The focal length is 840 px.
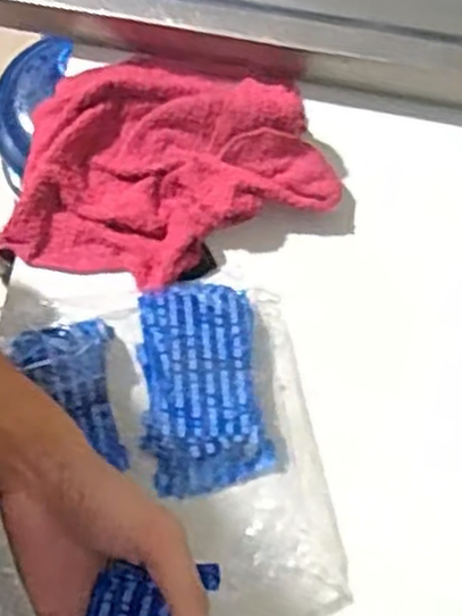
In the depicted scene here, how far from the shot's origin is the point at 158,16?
22.12 inches

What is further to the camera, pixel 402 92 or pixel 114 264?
pixel 402 92

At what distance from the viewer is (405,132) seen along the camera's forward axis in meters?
0.613

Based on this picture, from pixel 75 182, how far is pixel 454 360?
281 millimetres

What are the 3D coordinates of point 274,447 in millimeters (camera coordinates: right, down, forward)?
(25, 83, 542)

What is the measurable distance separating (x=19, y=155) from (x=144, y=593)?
79.3 cm

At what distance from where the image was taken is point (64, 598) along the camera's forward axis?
433mm

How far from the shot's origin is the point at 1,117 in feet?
3.540

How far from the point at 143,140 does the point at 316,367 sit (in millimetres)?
196

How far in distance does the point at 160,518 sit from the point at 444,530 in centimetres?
23.5

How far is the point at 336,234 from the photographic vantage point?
588 millimetres

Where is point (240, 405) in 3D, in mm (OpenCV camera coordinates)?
(4, 56, 526)

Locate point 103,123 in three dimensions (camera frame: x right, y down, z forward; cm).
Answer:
(-8.9, -13.0, 57.7)

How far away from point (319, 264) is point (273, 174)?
7.0 centimetres

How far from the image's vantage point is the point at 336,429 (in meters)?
0.589

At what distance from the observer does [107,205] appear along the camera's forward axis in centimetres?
56.0

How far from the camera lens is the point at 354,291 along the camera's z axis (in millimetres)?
596

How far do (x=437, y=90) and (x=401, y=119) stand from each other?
33 millimetres

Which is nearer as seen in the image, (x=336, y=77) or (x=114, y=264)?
(x=114, y=264)

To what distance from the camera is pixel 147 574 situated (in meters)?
0.410
